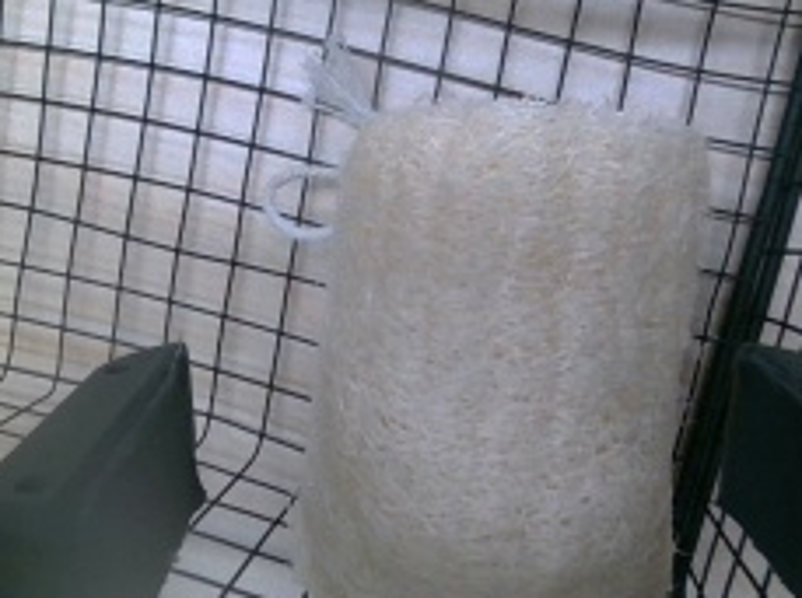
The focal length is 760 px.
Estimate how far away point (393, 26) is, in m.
0.159
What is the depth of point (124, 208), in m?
0.177
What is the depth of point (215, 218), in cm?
17.3
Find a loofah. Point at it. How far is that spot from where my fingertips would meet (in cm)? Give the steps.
Where the fingertips would meet: at (451, 386), depth ~ 11.2 cm
Loofah: at (509, 379), depth ~ 10.2 cm
Forward = object depth - fingertip depth = 10.2 - 11.2 = -1.0 cm
Right of the fingertips ~ 0.7 cm
Down from the fingertips ~ -0.1 cm
Distance = sqrt(forward**2 + right**2 + down**2) = sqrt((-1.0)**2 + 0.7**2 + (-0.1)**2) = 1.2 cm
